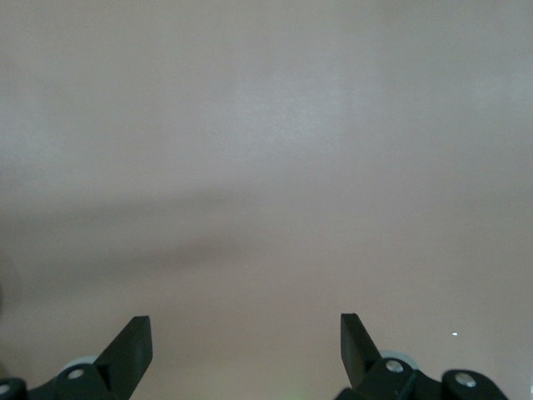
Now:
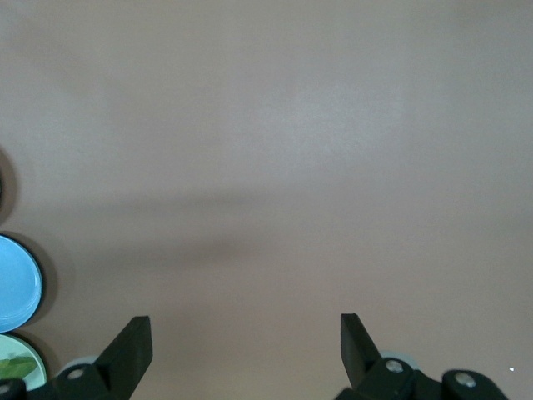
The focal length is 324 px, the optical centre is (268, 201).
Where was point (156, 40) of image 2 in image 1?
[88, 37]
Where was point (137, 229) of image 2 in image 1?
[85, 231]
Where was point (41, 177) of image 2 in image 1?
out of view
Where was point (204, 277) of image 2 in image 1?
[158, 275]
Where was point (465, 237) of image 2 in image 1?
[406, 216]
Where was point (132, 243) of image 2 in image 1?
[81, 246]
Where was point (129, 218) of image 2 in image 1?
[75, 221]
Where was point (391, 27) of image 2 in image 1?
[323, 18]
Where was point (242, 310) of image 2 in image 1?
[199, 304]
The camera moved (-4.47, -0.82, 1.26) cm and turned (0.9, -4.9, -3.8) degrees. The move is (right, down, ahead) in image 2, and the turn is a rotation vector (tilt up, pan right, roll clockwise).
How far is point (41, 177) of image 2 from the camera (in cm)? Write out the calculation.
In image 1: out of view, so can't triangulate
Depth ≈ 60.1 cm
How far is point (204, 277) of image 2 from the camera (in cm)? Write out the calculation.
In image 1: (158, 275)
Lens distortion: small
Without the rotation = (158, 275) rotated by (-0.9, 4.9, 3.8) degrees = (183, 272)
Disparity in x = 183 − 204 = -21 px
Pixels from centre = 183 − 268 = -85 px
Depth = (focal length × move right − pixels from centre × move ahead) ÷ disparity = (324 × (-4.47) − (-85) × 1.26) ÷ (-21) = (-1448.28 − (-107.1)) ÷ (-21) = -1341.18 ÷ (-21) = 63.9 cm
